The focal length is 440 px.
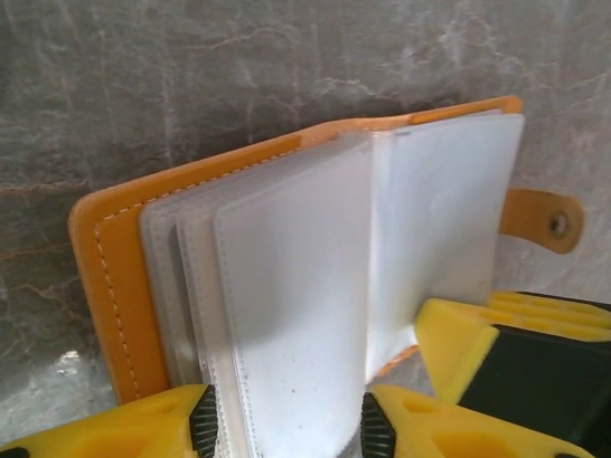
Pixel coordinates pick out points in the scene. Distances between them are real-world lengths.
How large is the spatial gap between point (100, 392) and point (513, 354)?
0.12 meters

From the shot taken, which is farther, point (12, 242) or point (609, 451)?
point (609, 451)

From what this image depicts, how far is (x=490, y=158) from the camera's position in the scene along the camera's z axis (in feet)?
0.52

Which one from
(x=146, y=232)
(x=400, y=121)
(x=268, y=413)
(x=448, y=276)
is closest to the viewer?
(x=146, y=232)

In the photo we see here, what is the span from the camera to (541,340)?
0.13 meters

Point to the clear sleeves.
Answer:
(300,308)

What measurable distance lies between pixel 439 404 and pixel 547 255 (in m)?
0.22

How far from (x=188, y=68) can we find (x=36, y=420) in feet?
0.28

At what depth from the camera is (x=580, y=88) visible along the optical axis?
0.22 meters

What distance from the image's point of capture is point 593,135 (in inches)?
9.82

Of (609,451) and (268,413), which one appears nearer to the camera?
(268,413)

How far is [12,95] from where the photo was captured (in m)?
0.07

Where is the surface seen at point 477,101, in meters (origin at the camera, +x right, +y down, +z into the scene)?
(0.063, -0.047, 0.166)

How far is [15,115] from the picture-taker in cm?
7.6

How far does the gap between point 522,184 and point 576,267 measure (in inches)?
5.35

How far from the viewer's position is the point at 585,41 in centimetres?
20.7

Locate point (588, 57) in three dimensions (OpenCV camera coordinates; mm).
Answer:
(132, -80, 214)

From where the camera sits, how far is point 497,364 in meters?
0.14
